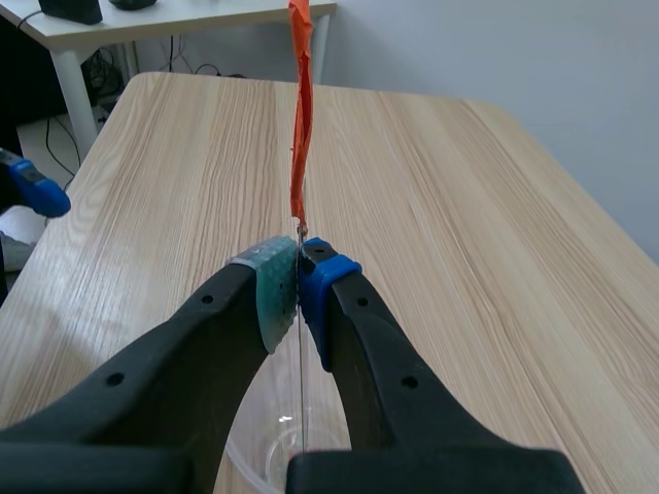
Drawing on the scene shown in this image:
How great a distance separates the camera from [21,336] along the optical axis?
27.1 centimetres

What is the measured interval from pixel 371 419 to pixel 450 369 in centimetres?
25.6

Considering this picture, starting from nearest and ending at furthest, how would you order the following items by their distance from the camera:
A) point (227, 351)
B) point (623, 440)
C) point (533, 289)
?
point (227, 351) → point (623, 440) → point (533, 289)

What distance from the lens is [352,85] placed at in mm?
1148

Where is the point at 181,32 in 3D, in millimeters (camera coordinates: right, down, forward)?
(-306, -422, 791)

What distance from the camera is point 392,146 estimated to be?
536 mm

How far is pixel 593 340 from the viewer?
1.125ft

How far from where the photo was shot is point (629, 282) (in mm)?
406

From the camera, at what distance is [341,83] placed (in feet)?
3.851

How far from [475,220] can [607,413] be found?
218 mm

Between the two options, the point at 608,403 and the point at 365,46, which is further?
the point at 365,46

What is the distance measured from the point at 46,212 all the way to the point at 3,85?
6.236ft

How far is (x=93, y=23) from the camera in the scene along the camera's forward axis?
2.283 feet

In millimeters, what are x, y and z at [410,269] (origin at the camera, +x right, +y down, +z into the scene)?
(69, 22, 374)

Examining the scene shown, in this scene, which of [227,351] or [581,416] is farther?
[581,416]

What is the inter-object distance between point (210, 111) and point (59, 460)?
1.798 ft

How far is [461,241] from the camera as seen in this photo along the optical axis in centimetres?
41.5

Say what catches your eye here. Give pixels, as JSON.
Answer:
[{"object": "tag", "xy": [300, 113]}, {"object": "plate", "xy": [302, 361]}]
